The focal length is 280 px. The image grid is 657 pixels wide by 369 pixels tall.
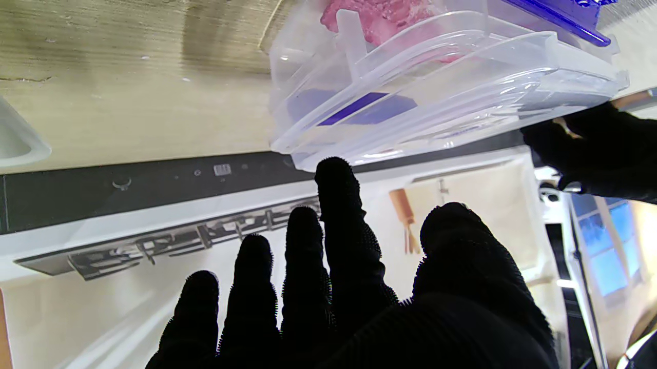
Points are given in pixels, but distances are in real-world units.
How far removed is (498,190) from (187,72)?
0.86 meters

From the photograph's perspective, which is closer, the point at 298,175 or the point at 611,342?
the point at 298,175

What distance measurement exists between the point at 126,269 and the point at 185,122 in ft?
0.72

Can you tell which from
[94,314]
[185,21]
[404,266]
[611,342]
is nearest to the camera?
[185,21]

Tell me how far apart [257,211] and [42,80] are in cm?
32.7

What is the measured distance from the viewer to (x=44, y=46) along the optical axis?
143mm

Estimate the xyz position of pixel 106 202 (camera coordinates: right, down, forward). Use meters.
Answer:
(-0.280, 0.021, 0.369)

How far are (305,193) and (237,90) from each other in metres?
0.30

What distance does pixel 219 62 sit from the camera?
0.19m

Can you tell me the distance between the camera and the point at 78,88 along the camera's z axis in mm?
187

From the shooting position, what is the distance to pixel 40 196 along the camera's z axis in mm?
340

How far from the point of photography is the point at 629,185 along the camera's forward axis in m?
0.24

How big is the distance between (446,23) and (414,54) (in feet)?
0.04

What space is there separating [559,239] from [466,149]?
843mm

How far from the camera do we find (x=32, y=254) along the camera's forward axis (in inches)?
12.60

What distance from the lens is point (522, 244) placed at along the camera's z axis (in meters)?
0.80

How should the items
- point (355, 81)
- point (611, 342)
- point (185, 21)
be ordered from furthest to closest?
point (611, 342)
point (185, 21)
point (355, 81)

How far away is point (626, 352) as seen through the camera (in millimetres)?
1126

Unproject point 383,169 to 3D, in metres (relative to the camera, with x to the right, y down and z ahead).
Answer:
(0.150, -0.039, 0.651)

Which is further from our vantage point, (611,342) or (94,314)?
(611,342)

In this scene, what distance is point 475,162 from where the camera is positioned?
77.2 cm

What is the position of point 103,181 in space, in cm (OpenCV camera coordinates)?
(-28.8, -0.6, 37.4)

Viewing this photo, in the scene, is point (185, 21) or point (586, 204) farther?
point (586, 204)
